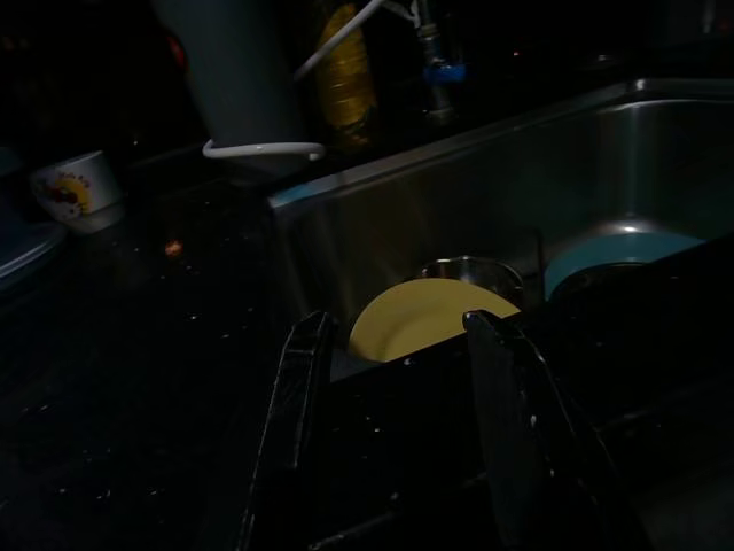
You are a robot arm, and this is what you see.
**Question:** farther from camera: pixel (325, 211) than the yellow plate? Return a boolean.
**Answer:** true

